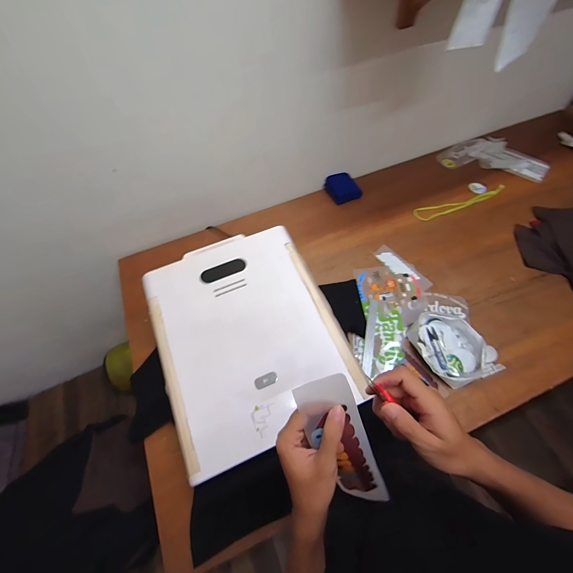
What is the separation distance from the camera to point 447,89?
3.519 feet

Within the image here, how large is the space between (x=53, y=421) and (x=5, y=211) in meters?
1.067

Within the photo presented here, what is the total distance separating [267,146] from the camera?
106.5 cm

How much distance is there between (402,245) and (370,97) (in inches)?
20.84

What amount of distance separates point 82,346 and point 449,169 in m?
2.133

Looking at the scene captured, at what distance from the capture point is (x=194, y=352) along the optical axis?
67.8 centimetres

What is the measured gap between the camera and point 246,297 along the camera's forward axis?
735 mm

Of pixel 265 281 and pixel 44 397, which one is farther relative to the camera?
pixel 44 397

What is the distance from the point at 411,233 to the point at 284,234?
492 millimetres

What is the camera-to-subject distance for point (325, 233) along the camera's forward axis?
1019 millimetres

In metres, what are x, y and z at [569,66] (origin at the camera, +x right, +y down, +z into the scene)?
(1.110, -0.864, 1.140)

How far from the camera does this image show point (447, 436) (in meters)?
0.286

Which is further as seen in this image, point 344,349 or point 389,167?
point 389,167

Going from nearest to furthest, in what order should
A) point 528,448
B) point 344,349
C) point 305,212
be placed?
1. point 344,349
2. point 305,212
3. point 528,448

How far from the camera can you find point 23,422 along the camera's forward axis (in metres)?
1.498

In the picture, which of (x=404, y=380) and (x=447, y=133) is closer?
(x=404, y=380)

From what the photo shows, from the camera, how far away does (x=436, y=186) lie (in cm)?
111.5

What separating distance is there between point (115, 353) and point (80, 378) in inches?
11.96

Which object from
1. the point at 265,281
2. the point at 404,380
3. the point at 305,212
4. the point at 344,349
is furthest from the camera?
the point at 305,212

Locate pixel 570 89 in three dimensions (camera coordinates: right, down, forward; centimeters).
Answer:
(118.4, -82.1, 120.9)

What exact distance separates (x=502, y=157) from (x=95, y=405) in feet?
7.225

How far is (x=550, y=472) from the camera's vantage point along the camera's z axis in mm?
1270

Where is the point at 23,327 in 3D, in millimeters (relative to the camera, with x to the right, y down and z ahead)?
(-1397, 216, 1546)
